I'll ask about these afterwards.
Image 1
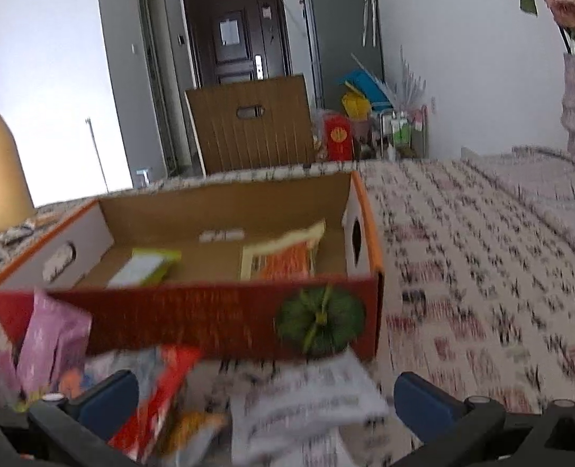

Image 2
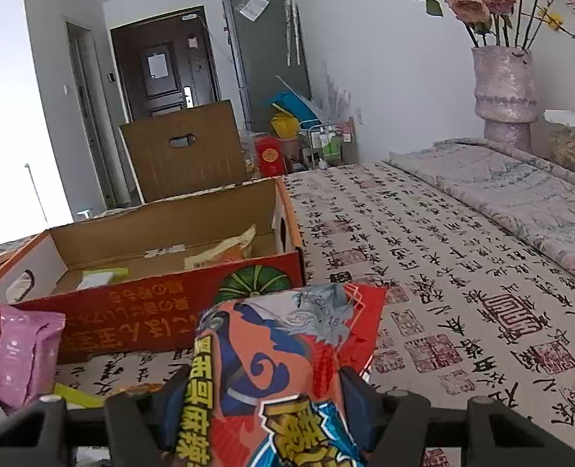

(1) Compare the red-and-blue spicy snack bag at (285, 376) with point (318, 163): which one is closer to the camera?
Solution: the red-and-blue spicy snack bag at (285, 376)
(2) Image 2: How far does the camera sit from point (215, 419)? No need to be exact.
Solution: 0.10 meters
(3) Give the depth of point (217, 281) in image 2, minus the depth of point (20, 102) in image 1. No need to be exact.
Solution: -2.19 meters
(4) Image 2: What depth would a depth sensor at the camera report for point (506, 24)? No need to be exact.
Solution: 0.56 meters
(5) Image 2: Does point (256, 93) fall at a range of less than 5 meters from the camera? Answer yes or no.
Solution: yes
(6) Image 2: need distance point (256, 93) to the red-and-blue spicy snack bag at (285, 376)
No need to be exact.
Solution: 3.13 meters
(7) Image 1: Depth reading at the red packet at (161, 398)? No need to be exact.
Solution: 0.19 meters
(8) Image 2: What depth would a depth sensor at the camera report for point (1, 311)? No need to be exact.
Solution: 0.26 meters
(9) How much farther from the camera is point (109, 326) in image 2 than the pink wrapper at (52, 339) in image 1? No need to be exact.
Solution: 0.05 meters
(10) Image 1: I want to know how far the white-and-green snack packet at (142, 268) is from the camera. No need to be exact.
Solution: 0.37 meters
